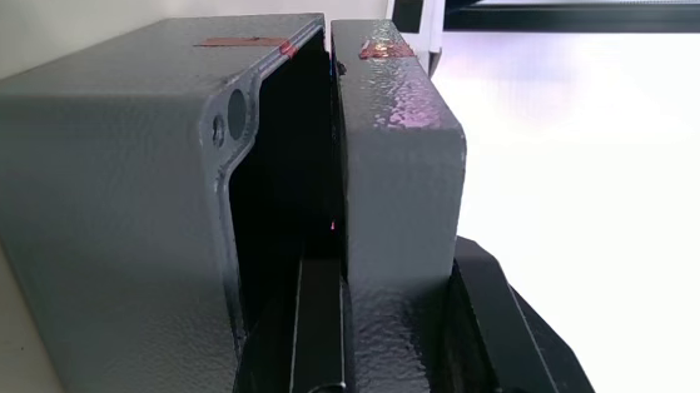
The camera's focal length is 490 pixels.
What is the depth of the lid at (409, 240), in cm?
6.9
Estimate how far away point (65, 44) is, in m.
0.094
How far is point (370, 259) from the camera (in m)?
0.072
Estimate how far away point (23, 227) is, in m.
0.080
